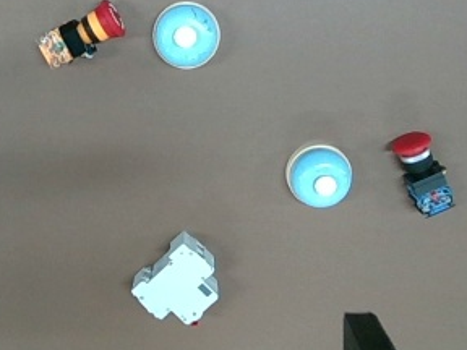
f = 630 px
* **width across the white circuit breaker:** 83 millimeters
